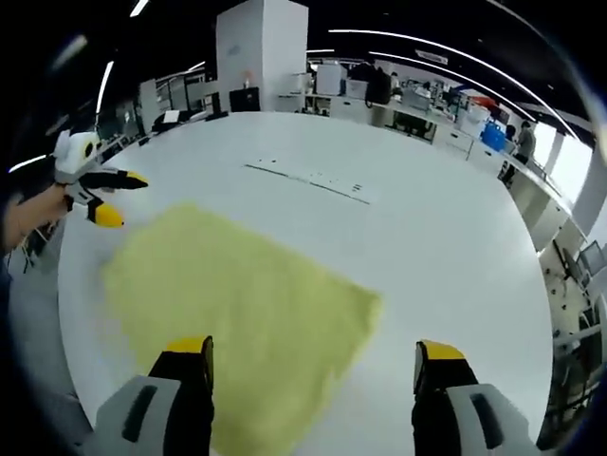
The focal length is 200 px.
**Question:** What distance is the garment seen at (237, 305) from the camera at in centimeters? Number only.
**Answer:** 19.1

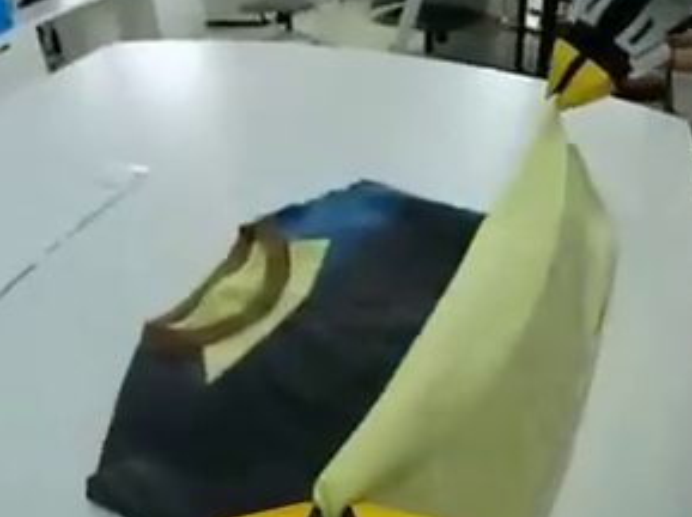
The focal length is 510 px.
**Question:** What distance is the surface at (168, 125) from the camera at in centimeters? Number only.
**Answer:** 62.3

